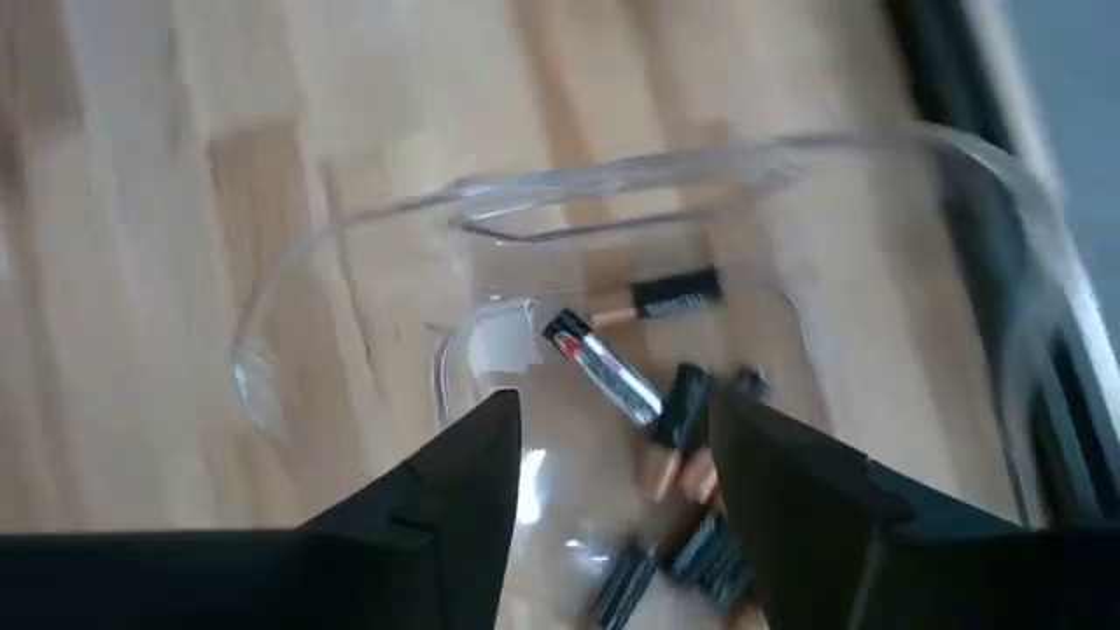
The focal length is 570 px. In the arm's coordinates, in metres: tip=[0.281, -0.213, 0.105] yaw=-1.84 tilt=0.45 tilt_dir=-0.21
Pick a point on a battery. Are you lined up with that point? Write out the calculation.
Battery: at (602, 364)
Spot straight below the gripper: (608, 389)
Offset right in the image: about -0.002 m
Offset up in the image: about 0.010 m
Image right, in the arm's axes = (cos(yaw), sin(yaw)) = (cos(-1.84), sin(-1.84)) = (-0.266, -0.964)
Image up, in the arm's axes = (-sin(yaw), cos(yaw)) = (0.964, -0.266)
Move = offset right * image right + offset up * image up = -0.002 * (-0.266, -0.964) + 0.010 * (0.964, -0.266) = (0.010, -0.001) m
Goal = tip + move = (0.281, -0.213) + (0.010, -0.001) = (0.291, -0.214) m
Length of the move = sqrt(0.010^2 + (-0.001)^2) = 0.010 m
Lined up (within 0.02 m)? 0.010 < 0.02, so yes
